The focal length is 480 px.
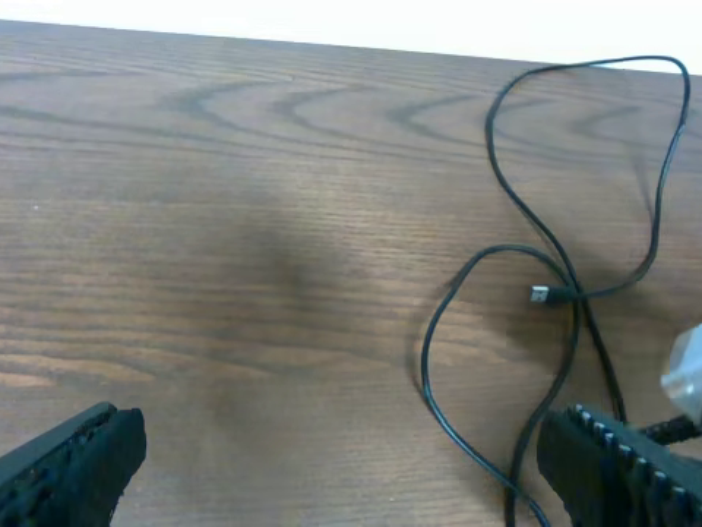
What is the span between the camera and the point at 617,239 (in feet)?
1.427

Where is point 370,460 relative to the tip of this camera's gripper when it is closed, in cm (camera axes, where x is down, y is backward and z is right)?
(9.3, -21.0, 1.5)

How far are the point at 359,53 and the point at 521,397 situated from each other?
37.5cm

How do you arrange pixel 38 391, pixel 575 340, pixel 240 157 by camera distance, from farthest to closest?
pixel 240 157 > pixel 575 340 > pixel 38 391

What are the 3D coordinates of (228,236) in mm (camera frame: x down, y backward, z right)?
(-21, -369, -95)

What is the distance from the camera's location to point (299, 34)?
49.0 cm

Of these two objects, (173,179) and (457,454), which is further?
(173,179)

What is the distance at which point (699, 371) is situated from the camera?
0.171m

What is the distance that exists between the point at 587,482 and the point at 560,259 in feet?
1.218

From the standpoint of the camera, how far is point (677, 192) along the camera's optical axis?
1.575 feet

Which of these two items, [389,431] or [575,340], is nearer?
[389,431]

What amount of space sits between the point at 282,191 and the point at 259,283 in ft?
0.292

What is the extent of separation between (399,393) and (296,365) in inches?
2.93

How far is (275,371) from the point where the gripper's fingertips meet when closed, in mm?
237

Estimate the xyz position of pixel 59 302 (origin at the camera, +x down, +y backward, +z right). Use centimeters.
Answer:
(2.7, -32.1, -20.0)

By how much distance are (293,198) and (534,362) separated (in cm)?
23.0

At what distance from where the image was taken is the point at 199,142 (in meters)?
0.409

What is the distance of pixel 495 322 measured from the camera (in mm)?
371

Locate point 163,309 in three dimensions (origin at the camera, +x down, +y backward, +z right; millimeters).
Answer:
(32, -331, -132)

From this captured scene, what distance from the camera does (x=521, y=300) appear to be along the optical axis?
0.385 metres

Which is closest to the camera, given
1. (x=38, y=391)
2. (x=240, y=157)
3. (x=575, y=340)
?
(x=38, y=391)

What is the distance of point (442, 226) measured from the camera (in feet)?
1.341

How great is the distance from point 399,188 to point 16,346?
0.310m

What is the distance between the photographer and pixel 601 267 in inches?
16.37

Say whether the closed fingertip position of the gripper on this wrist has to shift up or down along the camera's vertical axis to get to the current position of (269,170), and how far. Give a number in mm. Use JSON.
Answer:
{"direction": "up", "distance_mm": 113}

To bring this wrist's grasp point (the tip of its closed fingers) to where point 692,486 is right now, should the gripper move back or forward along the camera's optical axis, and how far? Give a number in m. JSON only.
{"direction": "back", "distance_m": 0.033}

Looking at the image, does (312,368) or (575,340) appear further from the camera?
(575,340)
